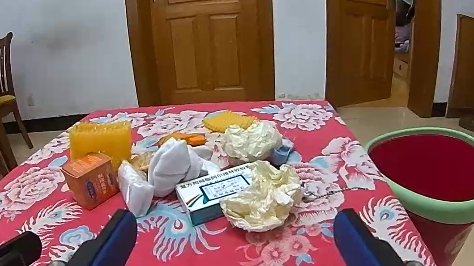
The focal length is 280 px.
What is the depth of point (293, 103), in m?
0.56
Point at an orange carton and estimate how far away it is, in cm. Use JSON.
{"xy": [90, 176], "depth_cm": 26.3}
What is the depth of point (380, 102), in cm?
219.1
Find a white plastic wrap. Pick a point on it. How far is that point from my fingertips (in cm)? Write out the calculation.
Where the fingertips would meet: at (236, 213), depth ≈ 12.9 cm
White plastic wrap: at (261, 206), depth ≈ 22.6 cm
Ahead = object depth − fingertip depth = 22.6 − 12.9 = 9.7 cm
Right of the fingertips ≈ 2.2 cm
Down from the fingertips ≈ 2.2 cm
Total distance = √(ahead² + right² + down²) = √(9.7² + 2.2² + 2.2²) = 10.2 cm
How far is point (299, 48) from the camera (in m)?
1.71
